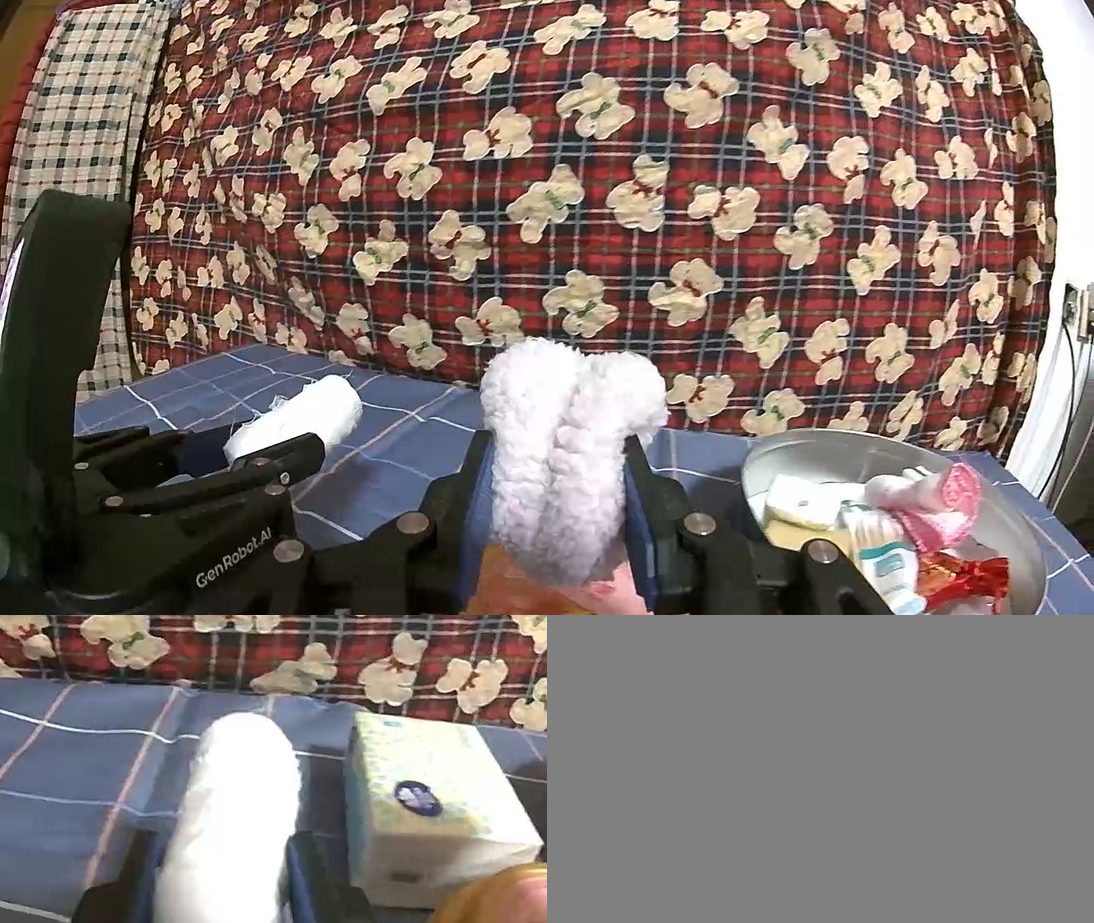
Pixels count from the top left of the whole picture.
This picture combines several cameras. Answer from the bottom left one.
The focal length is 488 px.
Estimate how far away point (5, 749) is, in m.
0.33
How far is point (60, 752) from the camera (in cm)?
33.7
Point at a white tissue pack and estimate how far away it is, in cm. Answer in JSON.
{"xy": [429, 817], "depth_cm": 21.4}
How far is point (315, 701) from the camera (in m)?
0.44
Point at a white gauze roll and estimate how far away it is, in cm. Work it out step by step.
Location: (234, 849)
Edge pixels: (167, 850), (283, 859)
Size in pixels = sqrt((283 - 167)^2 + (859 - 850)^2) = 116 px
Physical size ≈ 2.7 cm
Distance = focal length * physical size / size in pixels = 488 * 2.7 / 116 = 11.4 cm
